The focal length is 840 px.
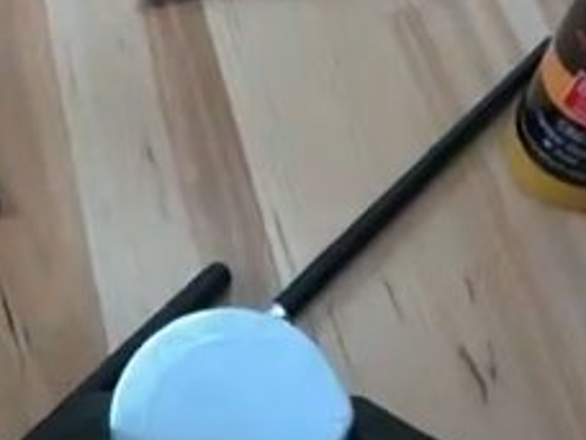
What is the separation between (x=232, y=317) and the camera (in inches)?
3.69

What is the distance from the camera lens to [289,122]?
22.5 centimetres

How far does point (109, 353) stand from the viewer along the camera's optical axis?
0.193m

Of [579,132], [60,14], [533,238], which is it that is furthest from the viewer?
[60,14]

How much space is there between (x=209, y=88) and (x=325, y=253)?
0.058 metres

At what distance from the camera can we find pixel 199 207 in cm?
21.2

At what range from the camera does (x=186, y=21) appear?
0.238 meters

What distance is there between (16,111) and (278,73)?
0.072 metres

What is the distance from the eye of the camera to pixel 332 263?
0.202 m

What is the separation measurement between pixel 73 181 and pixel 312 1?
0.085 m

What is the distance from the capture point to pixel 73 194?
212 millimetres

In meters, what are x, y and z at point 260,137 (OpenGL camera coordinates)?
(-0.009, 0.021, -0.222)

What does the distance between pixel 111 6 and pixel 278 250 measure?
3.54 inches

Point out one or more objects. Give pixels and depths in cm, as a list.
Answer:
- white cap (219, 430): 8.8 cm
- brush (412, 181): 21.4 cm

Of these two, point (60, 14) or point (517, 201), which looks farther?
point (60, 14)

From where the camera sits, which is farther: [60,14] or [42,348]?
[60,14]

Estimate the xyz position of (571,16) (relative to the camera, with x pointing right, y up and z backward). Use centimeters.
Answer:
(5.3, 3.9, -18.0)

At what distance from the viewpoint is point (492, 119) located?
22.8 cm
